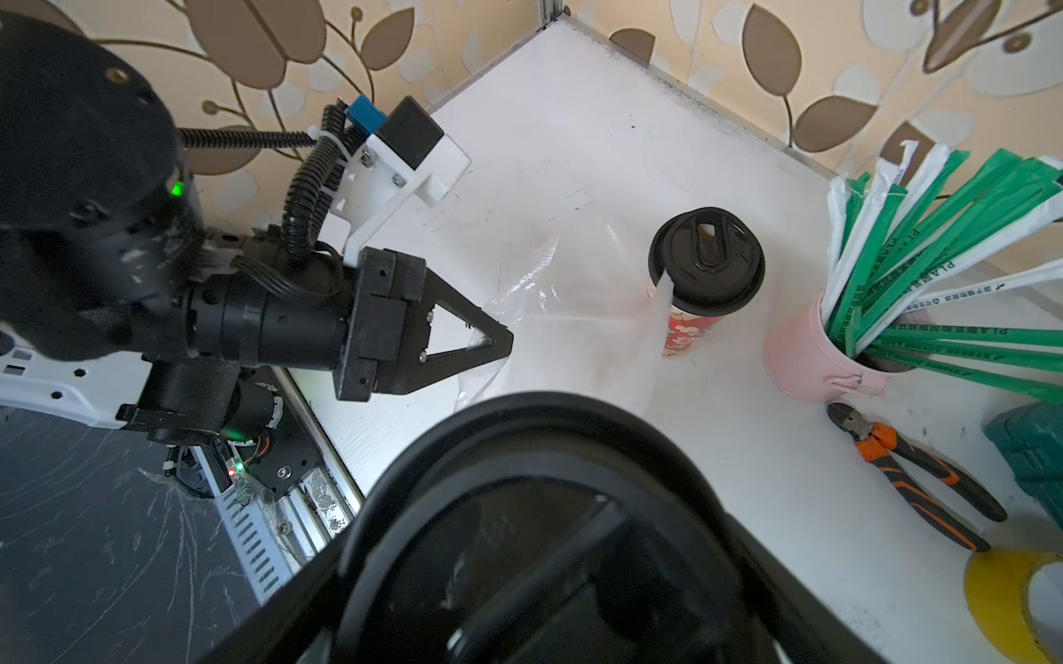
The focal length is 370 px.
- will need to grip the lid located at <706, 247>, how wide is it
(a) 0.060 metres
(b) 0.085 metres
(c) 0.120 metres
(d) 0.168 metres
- b
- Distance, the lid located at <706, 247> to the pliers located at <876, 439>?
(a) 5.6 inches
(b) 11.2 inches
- b
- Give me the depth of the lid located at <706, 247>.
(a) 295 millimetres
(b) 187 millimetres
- a
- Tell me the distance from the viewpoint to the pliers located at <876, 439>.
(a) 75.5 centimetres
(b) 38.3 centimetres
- b
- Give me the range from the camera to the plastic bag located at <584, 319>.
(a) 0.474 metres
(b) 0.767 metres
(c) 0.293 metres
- a
